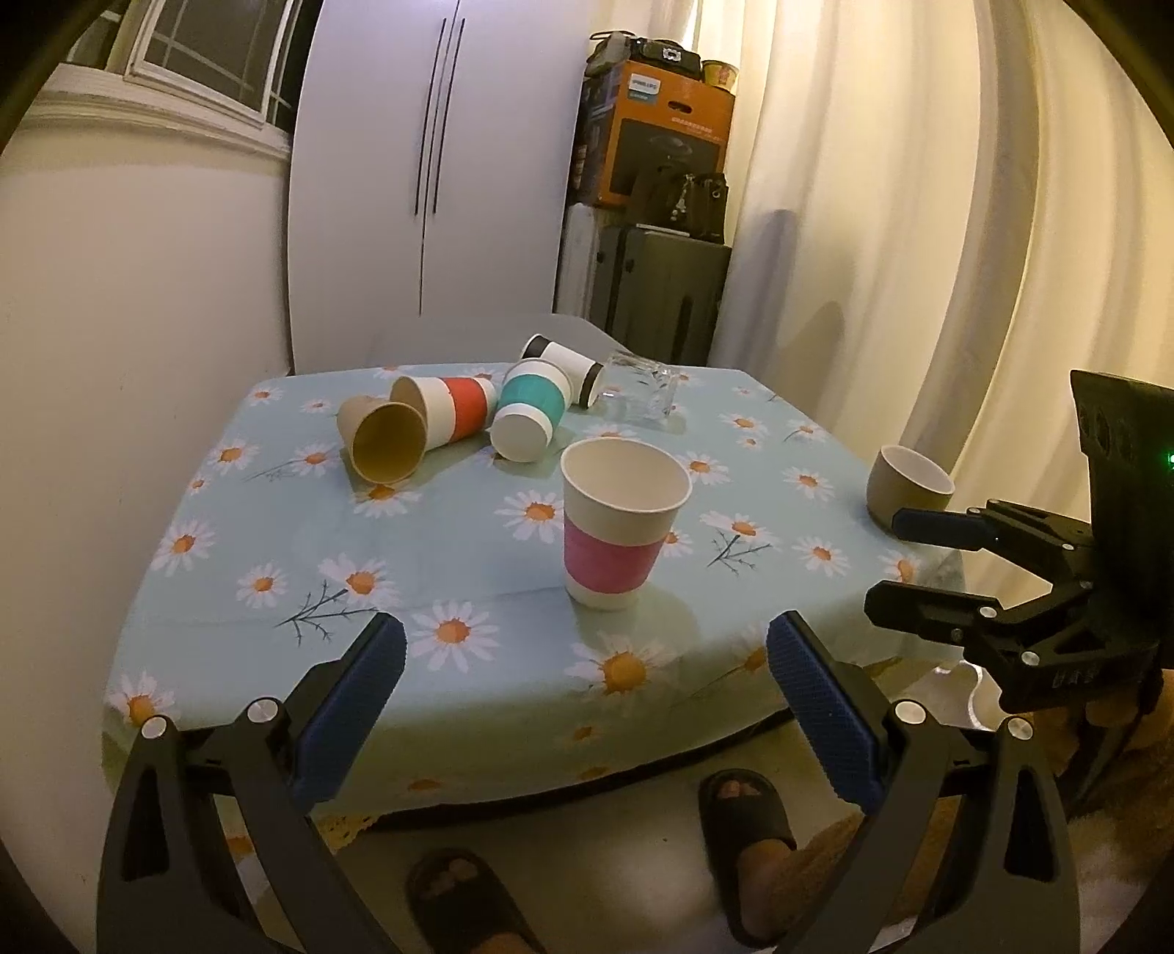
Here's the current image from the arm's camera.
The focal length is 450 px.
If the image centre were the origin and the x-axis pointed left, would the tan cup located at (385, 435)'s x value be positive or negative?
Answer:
Positive
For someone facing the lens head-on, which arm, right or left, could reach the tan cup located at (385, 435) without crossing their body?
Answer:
Right
